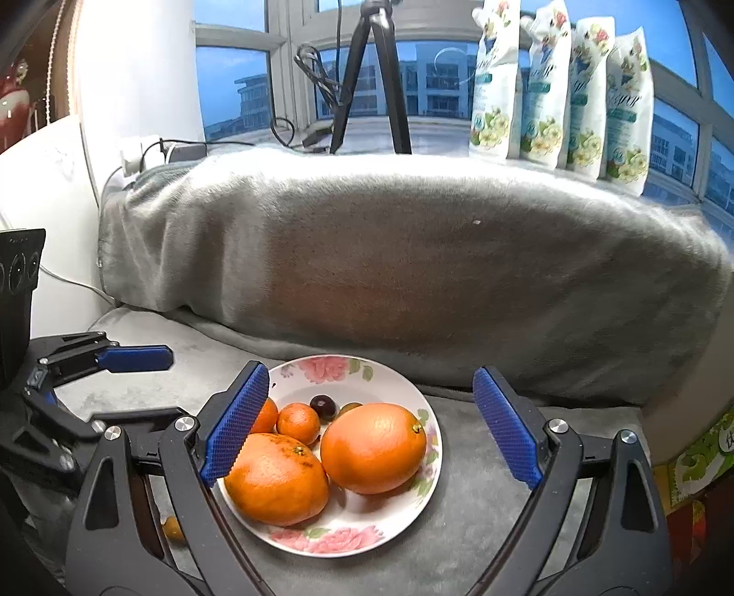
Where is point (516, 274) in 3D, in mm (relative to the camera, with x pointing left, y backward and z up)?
(-97, -168, 10)

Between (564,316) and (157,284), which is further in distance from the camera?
(157,284)

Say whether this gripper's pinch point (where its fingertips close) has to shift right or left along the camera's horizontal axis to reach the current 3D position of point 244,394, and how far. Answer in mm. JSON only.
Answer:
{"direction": "left", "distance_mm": 45}

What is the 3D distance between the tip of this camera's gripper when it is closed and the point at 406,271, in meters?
0.084

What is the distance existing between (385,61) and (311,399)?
31.9 centimetres

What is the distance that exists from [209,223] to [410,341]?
213mm

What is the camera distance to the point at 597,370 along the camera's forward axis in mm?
180

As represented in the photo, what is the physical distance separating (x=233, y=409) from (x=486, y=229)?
16.0cm

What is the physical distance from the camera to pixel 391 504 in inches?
6.07

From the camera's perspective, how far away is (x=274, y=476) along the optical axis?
0.436 feet

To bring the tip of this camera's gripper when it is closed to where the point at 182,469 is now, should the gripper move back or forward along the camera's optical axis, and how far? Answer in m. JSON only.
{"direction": "back", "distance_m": 0.081}

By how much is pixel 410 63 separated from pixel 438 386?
914 mm

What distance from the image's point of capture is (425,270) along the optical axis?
7.41 inches

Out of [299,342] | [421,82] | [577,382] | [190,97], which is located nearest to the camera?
[577,382]

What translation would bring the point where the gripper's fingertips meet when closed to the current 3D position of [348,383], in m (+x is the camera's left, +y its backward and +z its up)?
(0.019, -0.116, -0.048)

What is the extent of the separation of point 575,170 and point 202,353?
51.3 cm

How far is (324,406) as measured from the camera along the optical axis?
223mm

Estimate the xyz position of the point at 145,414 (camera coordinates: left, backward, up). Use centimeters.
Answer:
(10.1, -8.8, -5.7)

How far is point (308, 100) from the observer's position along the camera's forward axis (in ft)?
2.701

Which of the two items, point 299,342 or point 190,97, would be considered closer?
point 299,342

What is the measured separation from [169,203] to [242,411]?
0.259m

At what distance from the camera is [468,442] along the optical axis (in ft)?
0.672

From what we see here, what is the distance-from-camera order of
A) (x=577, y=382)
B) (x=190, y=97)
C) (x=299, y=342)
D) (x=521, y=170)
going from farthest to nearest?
(x=190, y=97)
(x=299, y=342)
(x=577, y=382)
(x=521, y=170)

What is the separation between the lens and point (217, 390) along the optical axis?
25.8 centimetres

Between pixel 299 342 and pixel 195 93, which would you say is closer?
pixel 299 342

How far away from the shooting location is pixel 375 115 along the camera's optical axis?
815mm

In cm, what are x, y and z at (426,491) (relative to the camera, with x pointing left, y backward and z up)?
(-3.9, -15.2, -13.5)
